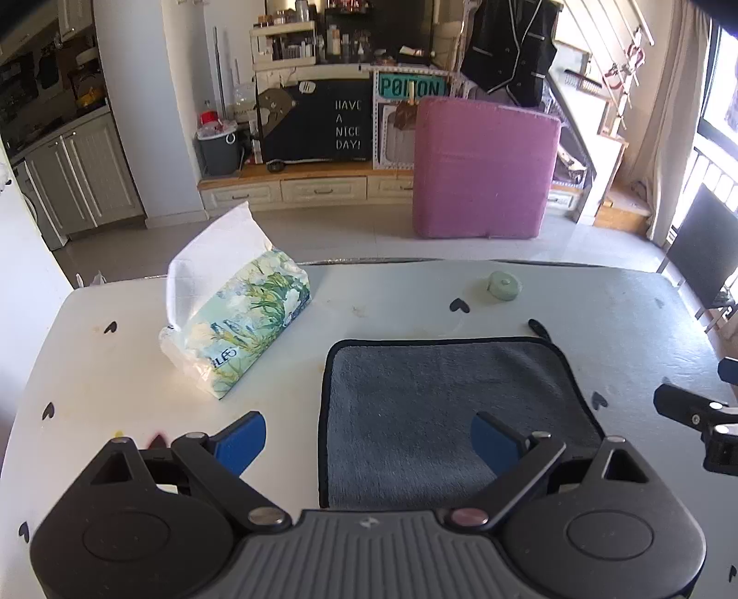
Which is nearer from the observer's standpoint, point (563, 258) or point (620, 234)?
point (563, 258)

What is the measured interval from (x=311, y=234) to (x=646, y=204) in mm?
2557

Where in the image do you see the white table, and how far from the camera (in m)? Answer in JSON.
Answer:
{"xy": [116, 369], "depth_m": 0.369}

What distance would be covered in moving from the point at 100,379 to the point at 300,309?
11.76 inches

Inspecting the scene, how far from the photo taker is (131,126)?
1.30m

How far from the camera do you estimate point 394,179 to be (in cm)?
177.5

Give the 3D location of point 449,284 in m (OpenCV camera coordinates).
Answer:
(0.116, -0.072, 0.471)

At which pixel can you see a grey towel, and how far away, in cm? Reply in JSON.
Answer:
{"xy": [443, 406], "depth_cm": 34.5}

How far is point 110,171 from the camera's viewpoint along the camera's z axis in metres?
1.51

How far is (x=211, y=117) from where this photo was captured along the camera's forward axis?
1.54 m

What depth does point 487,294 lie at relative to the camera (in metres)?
0.46

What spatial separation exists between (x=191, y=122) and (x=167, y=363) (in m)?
1.81

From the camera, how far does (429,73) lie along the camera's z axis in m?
1.30

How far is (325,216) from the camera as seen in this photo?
1.86 meters

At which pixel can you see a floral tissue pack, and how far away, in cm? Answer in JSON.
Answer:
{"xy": [240, 323], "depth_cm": 34.0}

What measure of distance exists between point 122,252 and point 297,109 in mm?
1371

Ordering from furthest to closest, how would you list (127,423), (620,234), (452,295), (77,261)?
(620,234) → (77,261) → (452,295) → (127,423)

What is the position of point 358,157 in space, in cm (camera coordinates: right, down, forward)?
(-4.8, -98.5, 172.4)

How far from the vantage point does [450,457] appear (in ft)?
1.01

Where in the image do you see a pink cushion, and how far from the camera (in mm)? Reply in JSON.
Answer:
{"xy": [485, 171], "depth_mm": 1479}
